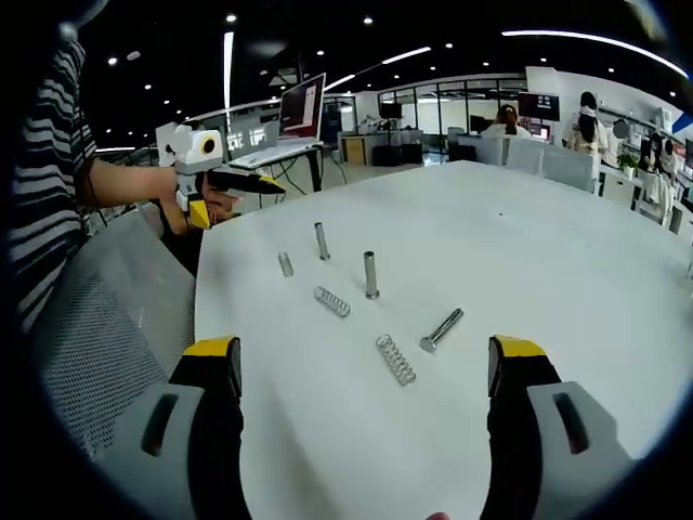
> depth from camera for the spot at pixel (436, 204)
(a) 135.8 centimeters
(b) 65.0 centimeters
b
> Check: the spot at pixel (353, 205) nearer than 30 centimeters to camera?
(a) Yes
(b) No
b
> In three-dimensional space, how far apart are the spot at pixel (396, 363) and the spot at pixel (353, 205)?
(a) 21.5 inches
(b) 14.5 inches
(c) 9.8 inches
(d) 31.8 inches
a
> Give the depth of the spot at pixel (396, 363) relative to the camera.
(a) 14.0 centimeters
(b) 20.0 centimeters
b
